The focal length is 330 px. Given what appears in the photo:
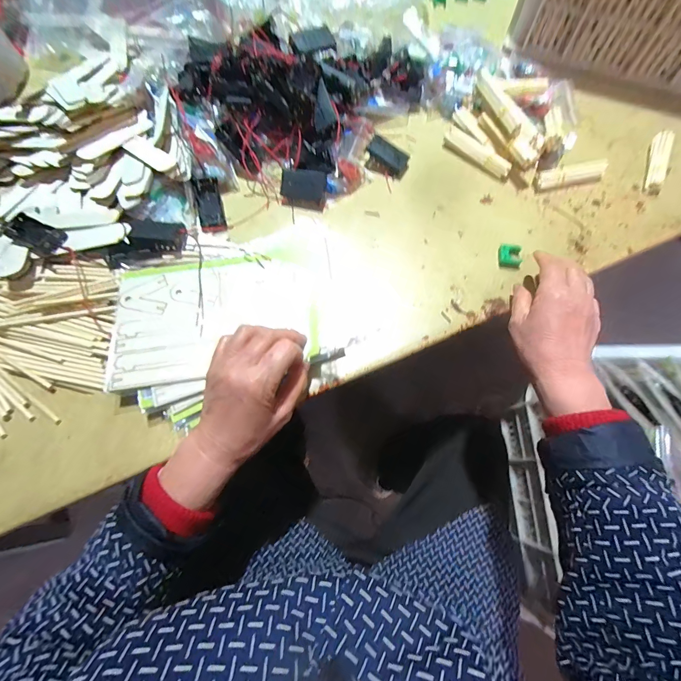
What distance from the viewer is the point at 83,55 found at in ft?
1.822

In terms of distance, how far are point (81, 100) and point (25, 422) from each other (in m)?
0.432

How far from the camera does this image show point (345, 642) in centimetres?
19.9

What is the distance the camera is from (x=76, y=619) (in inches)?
10.12

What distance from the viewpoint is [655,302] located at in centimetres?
133.3

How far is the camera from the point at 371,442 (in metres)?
0.903

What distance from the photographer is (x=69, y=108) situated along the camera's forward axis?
17.20 inches

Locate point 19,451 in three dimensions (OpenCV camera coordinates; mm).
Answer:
(-311, 108, 323)

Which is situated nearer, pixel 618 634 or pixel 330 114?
pixel 618 634

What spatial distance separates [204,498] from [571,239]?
0.507 meters

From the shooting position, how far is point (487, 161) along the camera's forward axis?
0.454 meters

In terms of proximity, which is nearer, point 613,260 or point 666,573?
point 666,573

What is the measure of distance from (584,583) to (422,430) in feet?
2.025

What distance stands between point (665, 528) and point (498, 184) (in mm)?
410

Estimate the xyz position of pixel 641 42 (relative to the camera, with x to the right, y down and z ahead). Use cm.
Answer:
(44.6, -44.1, 49.2)

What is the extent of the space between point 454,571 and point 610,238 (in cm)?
47.1

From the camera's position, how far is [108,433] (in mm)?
331

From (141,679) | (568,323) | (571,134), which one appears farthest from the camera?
(571,134)

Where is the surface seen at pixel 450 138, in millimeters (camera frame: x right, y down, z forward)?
(155, -284, 467)

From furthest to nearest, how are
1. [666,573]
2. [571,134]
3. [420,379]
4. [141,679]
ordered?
[420,379], [571,134], [666,573], [141,679]

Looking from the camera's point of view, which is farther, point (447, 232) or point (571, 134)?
point (571, 134)

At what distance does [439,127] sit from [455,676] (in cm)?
59.9

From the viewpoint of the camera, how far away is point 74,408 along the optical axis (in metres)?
0.342
